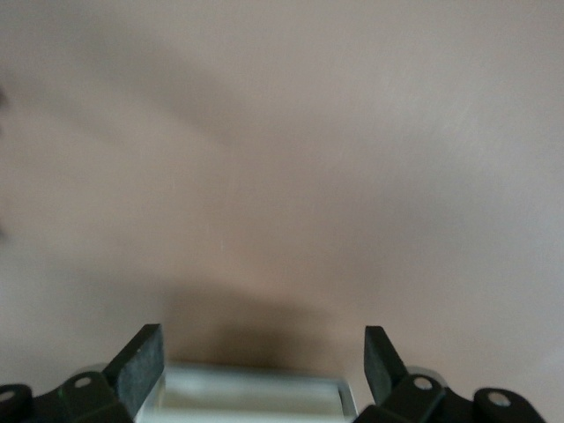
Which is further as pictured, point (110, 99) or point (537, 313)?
point (537, 313)

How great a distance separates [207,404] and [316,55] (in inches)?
19.04

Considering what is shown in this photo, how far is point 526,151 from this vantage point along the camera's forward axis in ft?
1.123

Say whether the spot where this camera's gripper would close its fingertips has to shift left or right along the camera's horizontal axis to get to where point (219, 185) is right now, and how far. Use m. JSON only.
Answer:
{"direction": "left", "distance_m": 0.056}

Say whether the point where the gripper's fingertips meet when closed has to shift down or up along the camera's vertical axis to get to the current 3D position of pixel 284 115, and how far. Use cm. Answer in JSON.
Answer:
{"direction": "up", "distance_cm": 15.5}

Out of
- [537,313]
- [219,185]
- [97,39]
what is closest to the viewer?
[97,39]

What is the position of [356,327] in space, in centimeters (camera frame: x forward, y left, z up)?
(46.2, -9.7, -15.2)

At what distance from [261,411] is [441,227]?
380mm

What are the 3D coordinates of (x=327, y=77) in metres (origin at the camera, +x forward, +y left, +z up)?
(0.301, -0.038, 0.122)

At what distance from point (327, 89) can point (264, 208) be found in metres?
0.135

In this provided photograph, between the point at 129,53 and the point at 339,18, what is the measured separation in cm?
17.8

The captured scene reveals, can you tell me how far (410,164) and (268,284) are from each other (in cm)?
21.3

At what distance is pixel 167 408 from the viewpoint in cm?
46.7

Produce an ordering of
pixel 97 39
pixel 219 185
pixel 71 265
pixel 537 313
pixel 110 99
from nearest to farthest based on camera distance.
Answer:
1. pixel 97 39
2. pixel 110 99
3. pixel 219 185
4. pixel 71 265
5. pixel 537 313

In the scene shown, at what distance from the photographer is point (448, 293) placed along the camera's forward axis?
0.436 m

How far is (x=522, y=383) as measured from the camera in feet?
1.779

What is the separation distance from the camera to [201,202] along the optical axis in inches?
14.11

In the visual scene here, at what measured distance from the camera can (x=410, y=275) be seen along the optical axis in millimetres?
419

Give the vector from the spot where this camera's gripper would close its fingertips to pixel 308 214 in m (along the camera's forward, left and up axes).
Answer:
(0.206, -0.036, 0.063)

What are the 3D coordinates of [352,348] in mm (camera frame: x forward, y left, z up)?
(484, -96, -190)

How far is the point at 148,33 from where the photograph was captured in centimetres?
27.9

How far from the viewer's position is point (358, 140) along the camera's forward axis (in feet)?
1.085

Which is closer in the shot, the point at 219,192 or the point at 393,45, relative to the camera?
the point at 393,45

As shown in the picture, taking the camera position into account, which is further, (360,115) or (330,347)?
(330,347)

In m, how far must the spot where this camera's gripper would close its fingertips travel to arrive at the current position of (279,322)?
0.300

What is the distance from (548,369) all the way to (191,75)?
65.0cm

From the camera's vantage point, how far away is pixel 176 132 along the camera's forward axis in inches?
12.64
